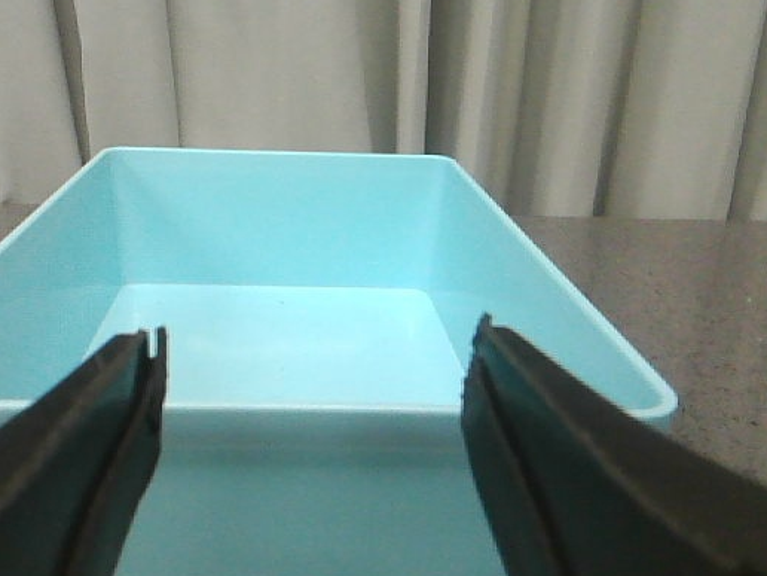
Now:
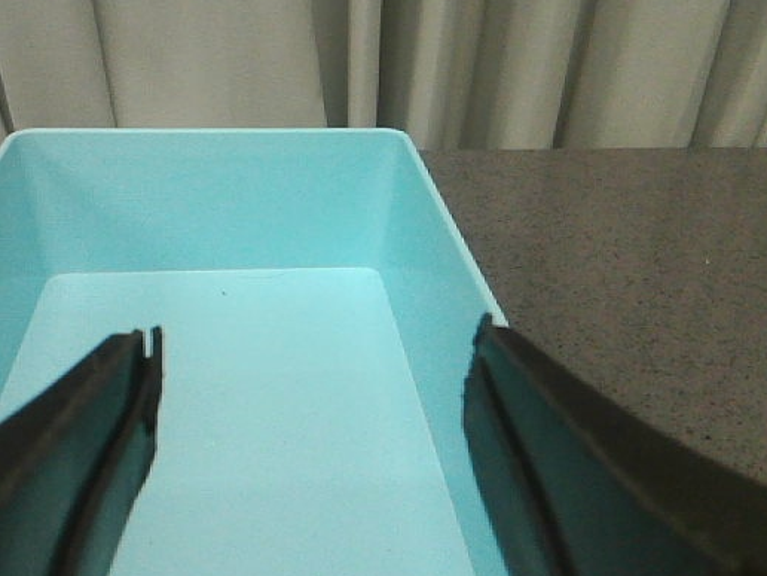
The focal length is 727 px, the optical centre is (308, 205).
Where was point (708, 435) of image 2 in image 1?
[757, 427]
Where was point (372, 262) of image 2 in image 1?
[422, 285]
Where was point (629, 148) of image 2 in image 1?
[669, 216]
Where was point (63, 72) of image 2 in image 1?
[141, 129]
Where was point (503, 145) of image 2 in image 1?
[545, 213]
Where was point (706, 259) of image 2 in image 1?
[749, 298]
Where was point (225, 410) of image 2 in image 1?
[284, 386]
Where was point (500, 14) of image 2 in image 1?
[537, 90]
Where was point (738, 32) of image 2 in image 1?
[765, 107]
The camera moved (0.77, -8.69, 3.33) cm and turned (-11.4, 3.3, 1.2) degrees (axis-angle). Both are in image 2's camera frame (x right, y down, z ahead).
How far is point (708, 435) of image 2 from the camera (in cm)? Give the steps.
In image 1: (757, 427)
Lens distortion: small
Without the rotation = (757, 427) rotated by (11.4, -3.3, -1.2) degrees = (689, 263)
Disparity in y = 263 - 435 = -172 px
Pixels from centre = 263 - 205 = 58 px
Depth = (focal length × move down - pixels from centre × move ahead) / disparity = (727 × (-8.69) - 58 × 3.33) / (-172) = (-6317.63 - 193.14) / (-172) = -6510.77 / (-172) = 37.9 cm
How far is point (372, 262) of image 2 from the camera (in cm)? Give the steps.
In image 1: (422, 285)
Lens distortion: small
Without the rotation = (422, 285) rotated by (11.4, -3.3, -1.2) degrees = (379, 138)
Disparity in y = 138 - 262 = -124 px
Pixels from centre = 138 - 205 = -67 px
Depth = (focal length × move down - pixels from centre × move ahead) / disparity = (727 × (-8.69) - (-67) × 3.33) / (-124) = (-6317.63 - (-223.11)) / (-124) = -6094.52 / (-124) = 49.1 cm
